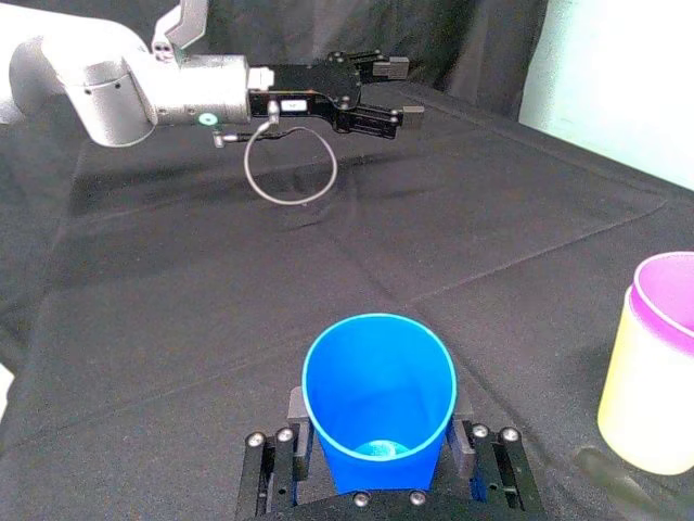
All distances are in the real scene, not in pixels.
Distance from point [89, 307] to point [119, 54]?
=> 19.9cm.
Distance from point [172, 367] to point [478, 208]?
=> 30.8cm.
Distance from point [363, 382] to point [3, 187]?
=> 89.5cm.
